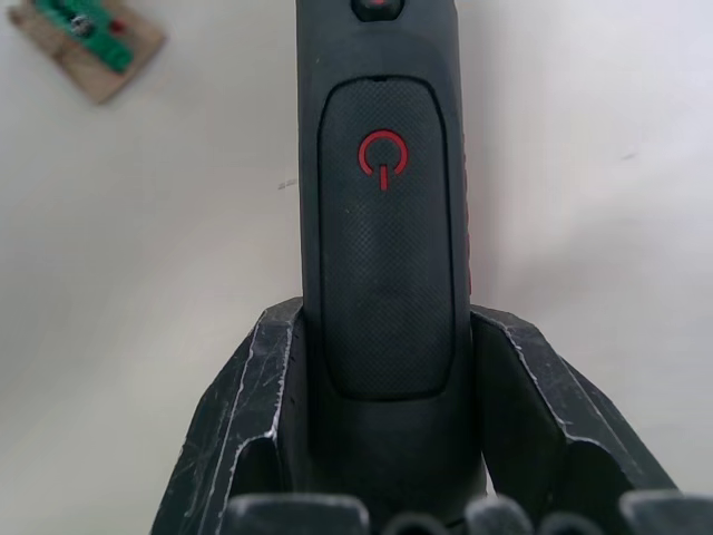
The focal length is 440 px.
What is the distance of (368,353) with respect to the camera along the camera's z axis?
3.17 inches

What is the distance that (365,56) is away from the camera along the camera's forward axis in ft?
0.273

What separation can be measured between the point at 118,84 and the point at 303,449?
0.405 feet

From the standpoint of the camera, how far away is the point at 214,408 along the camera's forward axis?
6.3 centimetres

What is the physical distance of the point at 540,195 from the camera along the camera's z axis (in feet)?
0.376

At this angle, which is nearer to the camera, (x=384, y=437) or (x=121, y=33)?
(x=384, y=437)

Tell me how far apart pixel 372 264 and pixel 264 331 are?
2.3 centimetres

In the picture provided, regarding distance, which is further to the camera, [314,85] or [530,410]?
[314,85]

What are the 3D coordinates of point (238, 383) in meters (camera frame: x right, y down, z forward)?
(-0.018, 0.018, 0.066)

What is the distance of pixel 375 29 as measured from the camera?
8.4 cm

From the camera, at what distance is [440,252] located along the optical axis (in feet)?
0.270

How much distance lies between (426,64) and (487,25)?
0.052 metres

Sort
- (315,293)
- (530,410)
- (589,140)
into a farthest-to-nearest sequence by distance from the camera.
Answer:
1. (589,140)
2. (315,293)
3. (530,410)

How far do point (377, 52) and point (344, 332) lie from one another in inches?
2.11

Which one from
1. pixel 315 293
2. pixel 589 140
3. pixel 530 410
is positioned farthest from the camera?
pixel 589 140

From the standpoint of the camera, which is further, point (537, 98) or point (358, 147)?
point (537, 98)

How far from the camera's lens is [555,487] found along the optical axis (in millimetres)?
61

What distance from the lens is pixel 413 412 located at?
79 millimetres

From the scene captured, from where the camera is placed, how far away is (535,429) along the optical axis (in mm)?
64

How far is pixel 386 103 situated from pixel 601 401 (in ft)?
0.202

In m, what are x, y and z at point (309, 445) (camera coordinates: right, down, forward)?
(-0.010, 0.034, 0.083)

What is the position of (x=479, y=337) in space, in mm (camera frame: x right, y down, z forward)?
(23, 14, 85)
